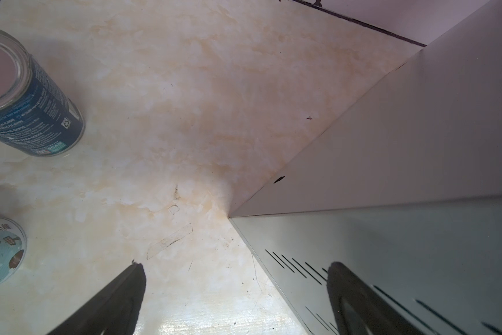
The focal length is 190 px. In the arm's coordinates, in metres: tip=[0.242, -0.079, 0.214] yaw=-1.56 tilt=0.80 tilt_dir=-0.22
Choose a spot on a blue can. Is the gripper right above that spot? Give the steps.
Blue can: at (10, 103)
Going straight down, the gripper lands at: (200, 246)
Offset right in the picture ≈ -0.182 m
Offset up in the picture ≈ 0.122 m
Picture right, in the arm's axes = (cos(yaw), sin(yaw)) = (cos(-1.56), sin(-1.56)) = (0.011, -1.000)
Picture up, in the arm's axes = (-sin(yaw), cos(yaw)) = (1.000, 0.011)
Move = offset right × picture right + offset up × picture up = -0.182 × (0.011, -1.000) + 0.122 × (1.000, 0.011) = (0.120, 0.183) m
Goal = tip + move = (0.242, -0.079) + (0.120, 0.183) = (0.362, 0.104) m
Length of the move = √(0.120² + 0.183²) = 0.219 m
Lined up (within 0.02 m)? 0.219 ≥ 0.02, so no
